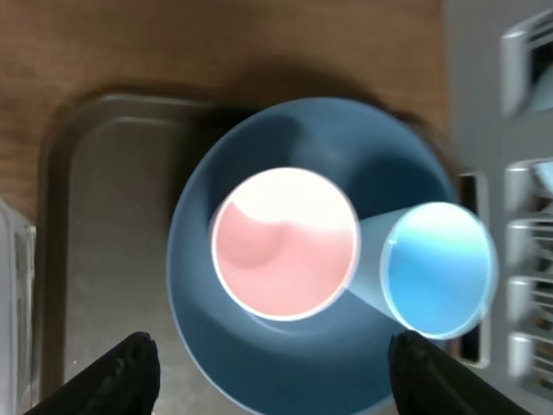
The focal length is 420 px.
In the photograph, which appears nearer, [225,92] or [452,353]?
[225,92]

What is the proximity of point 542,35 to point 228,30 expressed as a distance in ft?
0.705

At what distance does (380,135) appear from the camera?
28.6 cm

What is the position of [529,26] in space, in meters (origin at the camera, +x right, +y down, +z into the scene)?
(0.174, -0.125, 0.288)

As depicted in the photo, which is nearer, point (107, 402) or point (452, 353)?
point (107, 402)

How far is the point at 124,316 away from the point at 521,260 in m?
0.277

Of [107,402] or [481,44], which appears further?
[481,44]

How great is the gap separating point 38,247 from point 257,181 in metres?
0.143

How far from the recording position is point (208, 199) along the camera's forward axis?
261 mm

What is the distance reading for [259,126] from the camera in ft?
0.838

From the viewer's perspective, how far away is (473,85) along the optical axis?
330 mm

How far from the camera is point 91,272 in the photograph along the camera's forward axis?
0.860ft

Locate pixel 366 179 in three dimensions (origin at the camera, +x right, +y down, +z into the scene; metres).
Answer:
(0.066, -0.021, 0.313)

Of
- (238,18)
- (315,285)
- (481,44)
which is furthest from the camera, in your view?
(481,44)

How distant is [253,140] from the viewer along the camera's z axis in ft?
0.860

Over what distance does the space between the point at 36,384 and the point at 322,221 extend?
0.628ft

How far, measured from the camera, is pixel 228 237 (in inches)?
10.94

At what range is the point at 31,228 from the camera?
241mm

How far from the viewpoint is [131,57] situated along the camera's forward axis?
0.897 feet

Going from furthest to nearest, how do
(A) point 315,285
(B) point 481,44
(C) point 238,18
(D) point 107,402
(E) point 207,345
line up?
(B) point 481,44 → (C) point 238,18 → (E) point 207,345 → (A) point 315,285 → (D) point 107,402

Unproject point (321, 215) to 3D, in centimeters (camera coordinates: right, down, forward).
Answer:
(2.3, 0.4, 22.3)

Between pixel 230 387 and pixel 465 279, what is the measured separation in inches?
6.09

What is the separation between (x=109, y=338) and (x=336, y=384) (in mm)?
153
